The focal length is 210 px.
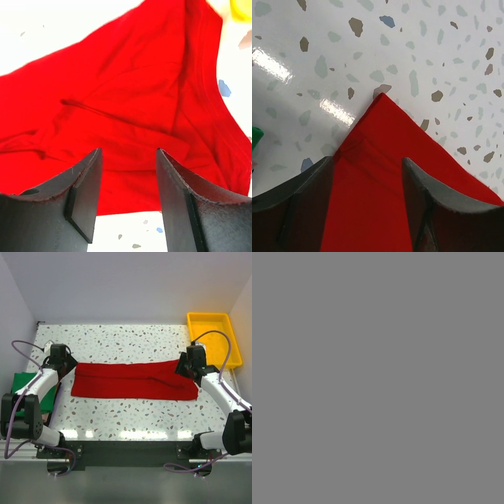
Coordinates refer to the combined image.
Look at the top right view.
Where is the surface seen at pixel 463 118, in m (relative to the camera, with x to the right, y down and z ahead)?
(0.121, -0.011, 0.289)

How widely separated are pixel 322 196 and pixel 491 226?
0.093 meters

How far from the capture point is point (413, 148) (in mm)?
259

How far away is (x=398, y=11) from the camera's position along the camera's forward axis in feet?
0.769

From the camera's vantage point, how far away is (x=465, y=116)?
0.290 metres

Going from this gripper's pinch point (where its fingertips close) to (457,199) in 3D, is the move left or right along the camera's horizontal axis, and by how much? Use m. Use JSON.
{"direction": "right", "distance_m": 0.037}

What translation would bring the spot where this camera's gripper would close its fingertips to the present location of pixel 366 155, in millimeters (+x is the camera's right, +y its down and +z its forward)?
(-5, 8, 87)

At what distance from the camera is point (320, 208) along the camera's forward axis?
0.111m

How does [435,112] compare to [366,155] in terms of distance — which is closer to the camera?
[366,155]

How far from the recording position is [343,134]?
22.4cm

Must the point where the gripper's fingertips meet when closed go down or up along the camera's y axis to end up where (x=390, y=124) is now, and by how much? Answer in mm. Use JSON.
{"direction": "up", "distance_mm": 27}

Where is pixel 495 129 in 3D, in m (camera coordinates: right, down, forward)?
(0.183, 0.005, 0.317)

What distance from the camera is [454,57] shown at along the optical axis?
272mm

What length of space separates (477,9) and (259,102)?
0.297m

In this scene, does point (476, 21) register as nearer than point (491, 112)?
Yes

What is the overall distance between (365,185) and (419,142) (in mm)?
86

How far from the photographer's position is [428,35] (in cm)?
25.3

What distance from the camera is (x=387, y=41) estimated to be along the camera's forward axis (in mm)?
232

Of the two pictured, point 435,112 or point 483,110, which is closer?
point 435,112

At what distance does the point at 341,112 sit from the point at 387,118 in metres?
0.053

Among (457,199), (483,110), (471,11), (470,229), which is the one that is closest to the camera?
(470,229)

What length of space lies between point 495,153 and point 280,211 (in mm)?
338

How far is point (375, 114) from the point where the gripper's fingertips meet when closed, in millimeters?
92

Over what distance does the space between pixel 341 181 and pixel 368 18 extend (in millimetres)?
181

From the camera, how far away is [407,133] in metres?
0.253

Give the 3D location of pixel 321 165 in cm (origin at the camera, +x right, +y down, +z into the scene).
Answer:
(-3.3, 2.3, 12.0)

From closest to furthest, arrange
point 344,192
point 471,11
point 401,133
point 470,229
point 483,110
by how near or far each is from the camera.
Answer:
1. point 470,229
2. point 344,192
3. point 401,133
4. point 471,11
5. point 483,110
